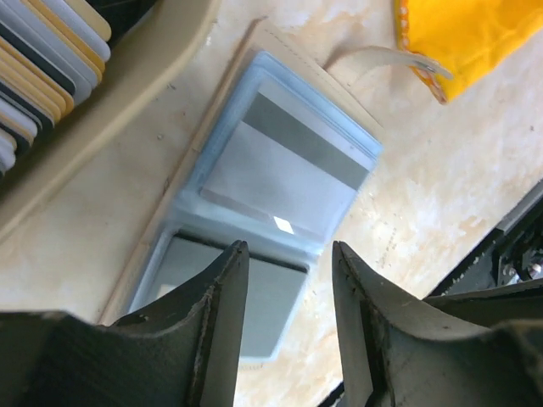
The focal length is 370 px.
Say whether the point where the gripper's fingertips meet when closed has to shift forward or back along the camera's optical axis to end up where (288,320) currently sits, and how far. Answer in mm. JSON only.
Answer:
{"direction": "forward", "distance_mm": 55}

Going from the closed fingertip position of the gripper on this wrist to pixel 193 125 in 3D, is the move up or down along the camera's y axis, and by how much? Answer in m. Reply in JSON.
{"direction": "up", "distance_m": 0.050}

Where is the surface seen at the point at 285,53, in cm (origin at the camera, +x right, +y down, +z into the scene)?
(0.6, -6.4, 15.5)

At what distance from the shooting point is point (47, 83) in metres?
0.089

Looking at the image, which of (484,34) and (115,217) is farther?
(484,34)

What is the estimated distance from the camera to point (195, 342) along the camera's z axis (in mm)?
67

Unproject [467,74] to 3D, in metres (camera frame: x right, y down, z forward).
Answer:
(0.101, -0.067, 0.184)

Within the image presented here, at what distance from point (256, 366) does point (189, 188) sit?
0.134 m

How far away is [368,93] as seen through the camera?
0.627ft

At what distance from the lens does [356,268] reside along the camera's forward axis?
10.9 cm

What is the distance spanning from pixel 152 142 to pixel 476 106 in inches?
9.00

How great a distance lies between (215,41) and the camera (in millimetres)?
137

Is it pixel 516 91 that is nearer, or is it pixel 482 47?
pixel 482 47

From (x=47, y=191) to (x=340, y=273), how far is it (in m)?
0.086

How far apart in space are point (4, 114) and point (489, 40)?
213 mm

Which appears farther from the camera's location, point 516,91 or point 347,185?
point 516,91

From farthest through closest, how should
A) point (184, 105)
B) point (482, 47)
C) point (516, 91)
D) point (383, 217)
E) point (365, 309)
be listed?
point (516, 91) → point (383, 217) → point (482, 47) → point (184, 105) → point (365, 309)

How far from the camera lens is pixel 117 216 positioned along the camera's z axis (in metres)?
0.142

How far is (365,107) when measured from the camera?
193 millimetres

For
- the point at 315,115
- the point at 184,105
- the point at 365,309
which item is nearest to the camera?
the point at 365,309

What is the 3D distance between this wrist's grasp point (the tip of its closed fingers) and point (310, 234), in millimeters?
48

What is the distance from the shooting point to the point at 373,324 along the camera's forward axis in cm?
7.3

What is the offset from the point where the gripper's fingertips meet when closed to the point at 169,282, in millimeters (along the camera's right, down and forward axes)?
(-50, 14, 5)

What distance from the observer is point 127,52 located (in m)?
0.109

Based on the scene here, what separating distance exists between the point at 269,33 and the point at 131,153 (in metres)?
0.072

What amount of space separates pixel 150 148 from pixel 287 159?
0.191ft

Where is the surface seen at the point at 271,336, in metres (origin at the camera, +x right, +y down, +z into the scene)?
(0.000, 0.072, 0.200)
